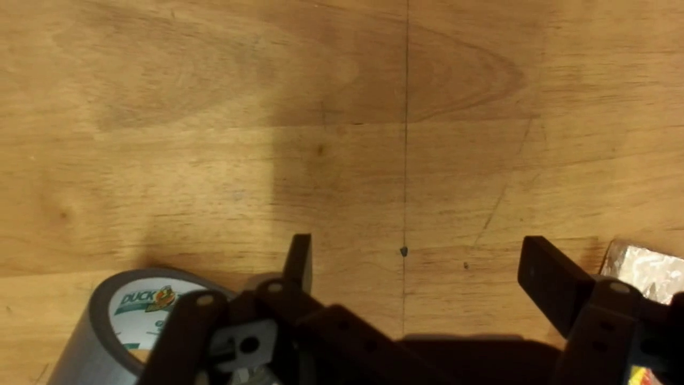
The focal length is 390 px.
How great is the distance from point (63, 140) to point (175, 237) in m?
0.074

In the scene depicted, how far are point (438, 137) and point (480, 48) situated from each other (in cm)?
5.4

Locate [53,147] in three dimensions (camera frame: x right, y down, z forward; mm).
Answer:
(-150, -25, 203)

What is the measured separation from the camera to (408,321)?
0.253 m

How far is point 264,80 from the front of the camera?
8.22 inches

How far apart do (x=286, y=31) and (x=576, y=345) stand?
0.612ft

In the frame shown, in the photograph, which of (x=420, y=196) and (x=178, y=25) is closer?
(x=178, y=25)

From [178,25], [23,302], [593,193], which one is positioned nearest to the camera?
[178,25]

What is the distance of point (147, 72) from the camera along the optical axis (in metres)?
0.201

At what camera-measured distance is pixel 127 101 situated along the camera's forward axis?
203 mm

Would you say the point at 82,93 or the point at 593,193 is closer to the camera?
the point at 82,93

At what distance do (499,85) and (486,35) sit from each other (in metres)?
0.029

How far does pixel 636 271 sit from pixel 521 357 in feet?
0.707

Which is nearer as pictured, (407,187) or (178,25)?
(178,25)

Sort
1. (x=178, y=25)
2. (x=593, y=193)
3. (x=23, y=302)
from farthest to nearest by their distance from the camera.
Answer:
(x=593, y=193) → (x=23, y=302) → (x=178, y=25)

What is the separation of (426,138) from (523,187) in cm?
7.1

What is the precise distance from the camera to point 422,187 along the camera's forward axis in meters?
0.234

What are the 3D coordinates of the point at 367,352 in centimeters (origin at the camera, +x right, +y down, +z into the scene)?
(0.5, 3.3, 8.3)

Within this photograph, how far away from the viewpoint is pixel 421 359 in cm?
7.8

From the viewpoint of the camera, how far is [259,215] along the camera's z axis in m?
0.225

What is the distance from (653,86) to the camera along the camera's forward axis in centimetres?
23.8

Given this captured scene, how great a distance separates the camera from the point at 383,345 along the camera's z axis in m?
0.085

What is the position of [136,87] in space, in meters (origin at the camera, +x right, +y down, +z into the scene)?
(-0.107, -0.055, 0.202)
